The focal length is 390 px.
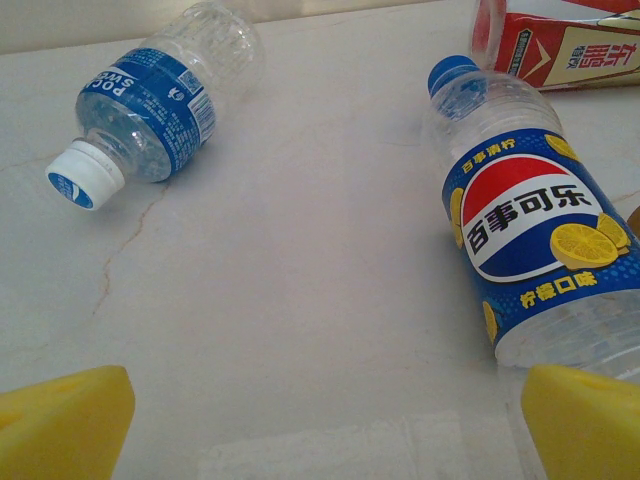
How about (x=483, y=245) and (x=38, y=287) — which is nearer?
(x=483, y=245)

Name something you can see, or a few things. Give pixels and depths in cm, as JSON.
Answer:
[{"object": "Pepsi bottle", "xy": [530, 214], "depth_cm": 13.4}, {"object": "red-label bottle", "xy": [560, 45], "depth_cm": 23.7}, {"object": "blue-label bottle", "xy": [151, 106], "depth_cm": 20.3}]

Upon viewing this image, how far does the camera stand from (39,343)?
0.583 feet

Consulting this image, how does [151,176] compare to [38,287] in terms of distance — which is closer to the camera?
[38,287]

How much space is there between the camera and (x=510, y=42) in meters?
0.237

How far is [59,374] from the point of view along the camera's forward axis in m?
0.168

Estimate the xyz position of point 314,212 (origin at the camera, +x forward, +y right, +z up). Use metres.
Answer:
(0.218, -0.003, 0.015)

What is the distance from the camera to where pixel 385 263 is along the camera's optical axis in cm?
19.3

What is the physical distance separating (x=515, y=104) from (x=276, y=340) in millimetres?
148

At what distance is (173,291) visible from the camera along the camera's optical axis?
0.626 ft

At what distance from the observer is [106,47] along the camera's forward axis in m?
0.369

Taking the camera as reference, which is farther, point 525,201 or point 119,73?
point 119,73

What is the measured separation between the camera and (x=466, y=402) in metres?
0.149

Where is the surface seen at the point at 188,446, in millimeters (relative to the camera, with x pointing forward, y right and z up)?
(147, -50, -78)

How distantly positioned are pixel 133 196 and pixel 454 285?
18.9cm

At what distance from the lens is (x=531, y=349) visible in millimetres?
120

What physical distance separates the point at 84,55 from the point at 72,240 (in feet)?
0.784

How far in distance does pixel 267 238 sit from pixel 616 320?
0.493 ft
